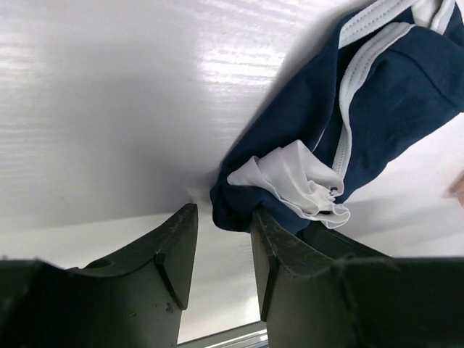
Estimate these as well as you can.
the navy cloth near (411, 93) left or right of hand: Right
